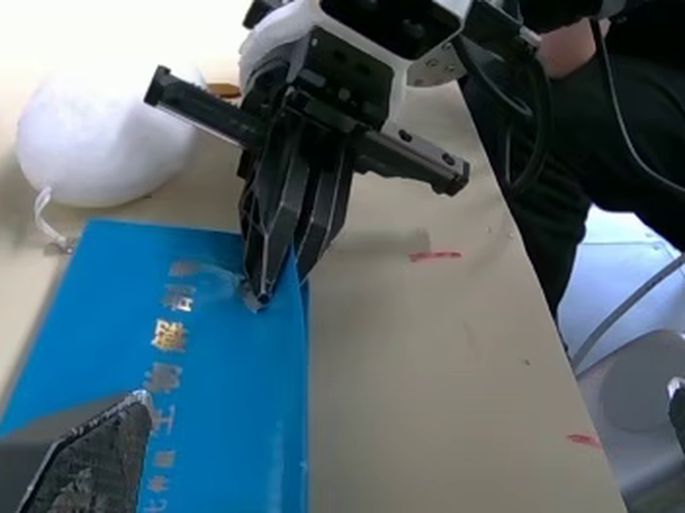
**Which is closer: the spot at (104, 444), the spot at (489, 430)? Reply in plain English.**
Depth-wise, of the spot at (104, 444) and the spot at (489, 430), the nearer is the spot at (104, 444).

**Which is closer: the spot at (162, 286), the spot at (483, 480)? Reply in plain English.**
Depth-wise, of the spot at (162, 286) and the spot at (483, 480), the nearer is the spot at (483, 480).

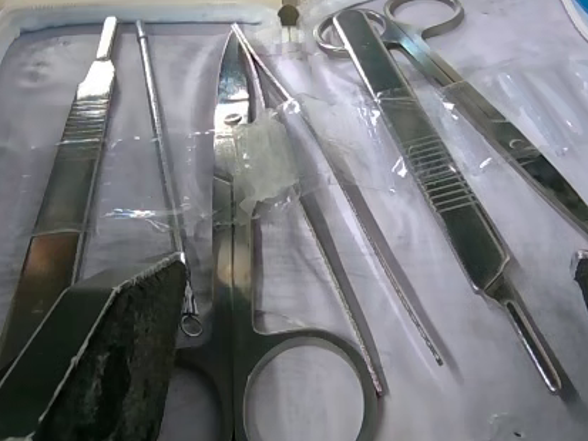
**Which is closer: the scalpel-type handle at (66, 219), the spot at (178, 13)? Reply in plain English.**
Depth-wise, of the scalpel-type handle at (66, 219) and the spot at (178, 13), the nearer is the scalpel-type handle at (66, 219).

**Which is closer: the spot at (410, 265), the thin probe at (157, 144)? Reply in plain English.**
Depth-wise, of the spot at (410, 265) and the thin probe at (157, 144), the nearer is the spot at (410, 265).

